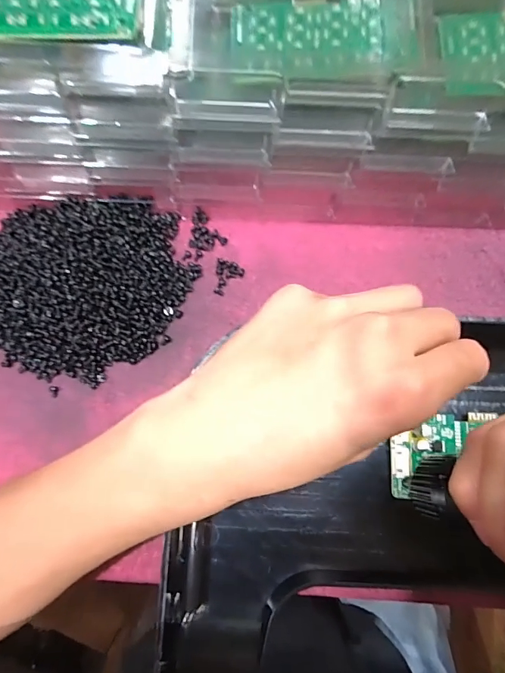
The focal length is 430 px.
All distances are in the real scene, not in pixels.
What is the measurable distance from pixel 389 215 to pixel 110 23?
7.20 inches

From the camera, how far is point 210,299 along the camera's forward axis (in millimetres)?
270

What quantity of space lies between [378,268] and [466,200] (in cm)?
6.5

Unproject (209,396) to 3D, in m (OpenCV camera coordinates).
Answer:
(-0.017, 0.024, 0.166)

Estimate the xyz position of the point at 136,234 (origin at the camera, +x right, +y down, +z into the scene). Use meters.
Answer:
(-0.071, -0.060, 0.267)

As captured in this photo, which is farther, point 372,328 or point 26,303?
point 26,303

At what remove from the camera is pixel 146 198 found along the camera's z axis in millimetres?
281

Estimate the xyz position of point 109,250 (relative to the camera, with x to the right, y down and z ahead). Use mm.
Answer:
(-84, -49, 256)

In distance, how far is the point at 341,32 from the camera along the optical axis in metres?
0.245

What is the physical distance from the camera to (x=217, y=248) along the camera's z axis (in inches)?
10.99

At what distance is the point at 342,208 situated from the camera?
0.287 m

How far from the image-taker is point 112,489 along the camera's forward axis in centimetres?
16.5

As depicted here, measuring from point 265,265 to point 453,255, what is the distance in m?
0.121

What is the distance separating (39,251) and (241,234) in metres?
0.119

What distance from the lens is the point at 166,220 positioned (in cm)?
27.8

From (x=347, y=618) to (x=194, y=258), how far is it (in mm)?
343

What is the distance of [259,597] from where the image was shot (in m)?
0.219

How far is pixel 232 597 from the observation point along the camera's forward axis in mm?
218

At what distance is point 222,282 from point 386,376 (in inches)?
5.90

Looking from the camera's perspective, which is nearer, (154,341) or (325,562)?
(325,562)

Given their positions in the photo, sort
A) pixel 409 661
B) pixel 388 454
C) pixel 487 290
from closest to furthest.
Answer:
1. pixel 388 454
2. pixel 487 290
3. pixel 409 661

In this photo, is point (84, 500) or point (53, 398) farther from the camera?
point (53, 398)

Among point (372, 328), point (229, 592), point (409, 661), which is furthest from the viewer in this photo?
point (409, 661)
